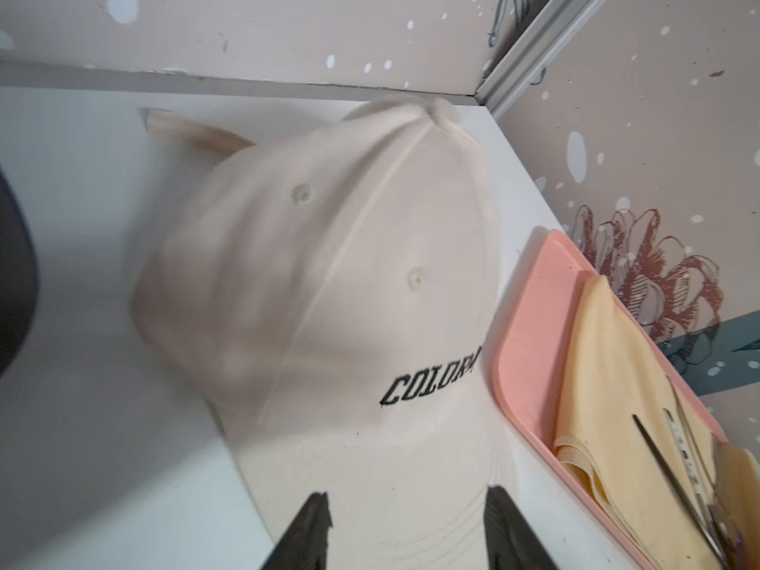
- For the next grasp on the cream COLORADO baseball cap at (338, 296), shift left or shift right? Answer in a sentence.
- Relative to the end effector, the cream COLORADO baseball cap at (338, 296) falls on the left.
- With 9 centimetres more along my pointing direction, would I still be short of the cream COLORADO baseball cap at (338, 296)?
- no
